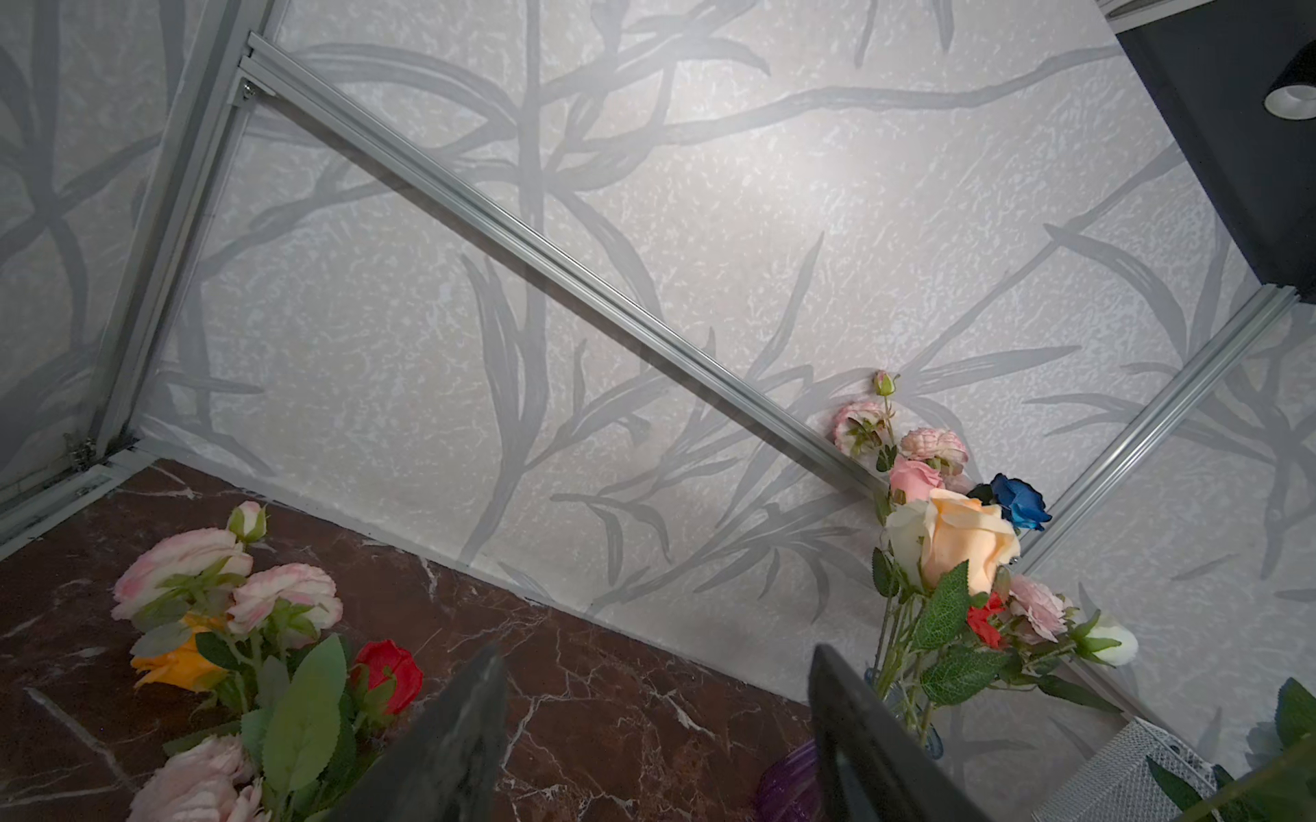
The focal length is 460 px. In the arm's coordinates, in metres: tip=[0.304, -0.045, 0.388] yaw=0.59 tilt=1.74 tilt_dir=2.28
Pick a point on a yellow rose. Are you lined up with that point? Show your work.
Yellow rose: at (175, 662)
Going straight down, the gripper lands: below the picture
Offset right in the picture ≈ -0.177 m
Offset up in the picture ≈ 0.203 m
Picture right, in the arm's axes = (cos(yaw), sin(yaw)) = (cos(0.59), sin(0.59)) = (0.831, 0.556)
Picture up, in the arm's axes = (-sin(yaw), cos(yaw)) = (-0.556, 0.831)
Move = offset right × picture right + offset up × picture up = -0.177 × (0.831, 0.556) + 0.203 × (-0.556, 0.831) = (-0.260, 0.070) m
Target = tip + move = (0.304, -0.045) + (-0.260, 0.070) = (0.044, 0.025) m
Distance to move = √((-0.260)² + 0.070²) = 0.269 m
Lined up (within 0.02 m)? 0.269 ≥ 0.02, so no
